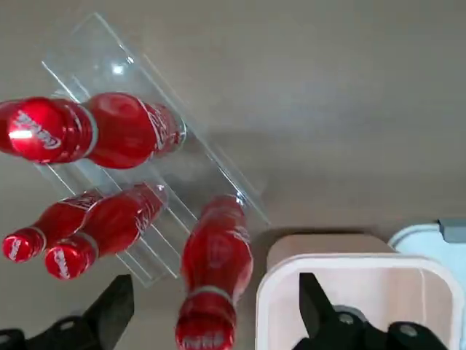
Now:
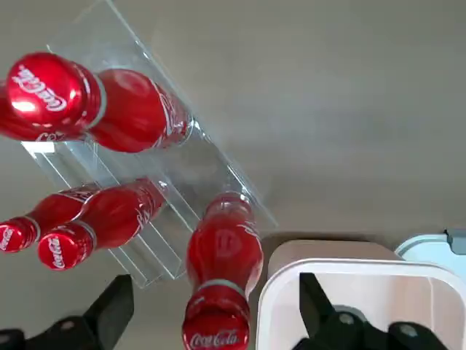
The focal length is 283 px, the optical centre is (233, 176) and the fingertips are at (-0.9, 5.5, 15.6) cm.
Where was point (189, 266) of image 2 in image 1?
[184, 271]
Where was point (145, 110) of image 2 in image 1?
[135, 130]
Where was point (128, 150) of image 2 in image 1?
[123, 167]
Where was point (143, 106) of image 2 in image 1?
[133, 126]
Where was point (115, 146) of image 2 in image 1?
[110, 165]
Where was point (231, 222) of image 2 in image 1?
[222, 227]
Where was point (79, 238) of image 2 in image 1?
[81, 249]
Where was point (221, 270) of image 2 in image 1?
[211, 277]
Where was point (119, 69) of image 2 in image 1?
[108, 93]
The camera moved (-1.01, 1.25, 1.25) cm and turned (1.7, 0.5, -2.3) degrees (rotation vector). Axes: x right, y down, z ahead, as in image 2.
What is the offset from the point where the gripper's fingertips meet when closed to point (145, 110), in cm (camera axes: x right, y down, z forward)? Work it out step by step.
Match in image 1: (135, 130)
Lens distortion: small
Without the rotation = (135, 130) rotated by (-1.7, -0.5, 2.3) degrees = (134, 135)
Parallax in y = 135 − 110 = 25 px
Pixels from centre = 135 − 176 = -41 px
Depth = (focal length × move down − pixels from centre × move ahead) / parallax = (283 × 1.25 − (-41) × 1.25) / 25 = (353.75 − (-51.25)) / 25 = 405 / 25 = 16.2 cm
Right of the camera = (x − centre x) × depth / focal length = (145 − 233) × 16.2 / 283 = -5.0 cm
Down from the camera = (y − centre y) × depth / focal length = (110 − 176) × 16.2 / 283 = -3.8 cm
From the fingertips = (right, down, depth) − fingertips = (-5.0, -3.8, 16.2) − (-0.9, 5.5, 15.6) = (-4.1, -9.3, 0.6) cm
Is that point where the fingertips would close? no
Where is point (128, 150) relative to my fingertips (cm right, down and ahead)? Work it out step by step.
Match in image 1: (123, 167)
Lens distortion: small
Without the rotation = (123, 167) rotated by (-1.7, -0.5, 2.3) degrees = (121, 171)
Parallax in y = 171 − 150 = 21 px
Pixels from centre = 171 − 176 = -5 px
Depth = (focal length × move down − pixels from centre × move ahead) / parallax = (283 × 1.25 − (-5) × 1.25) / 21 = (353.75 − (-6.25)) / 21 = 360 / 21 = 17.1 cm
Right of the camera = (x − centre x) × depth / focal length = (128 − 233) × 17.1 / 283 = -6.3 cm
Down from the camera = (y − centre y) × depth / focal length = (150 − 176) × 17.1 / 283 = -1.6 cm
From the fingertips = (right, down, depth) − fingertips = (-6.3, -1.6, 17.1) − (-0.9, 5.5, 15.6) = (-5.4, -7.1, 1.5) cm
Is that point where the fingertips would close? no
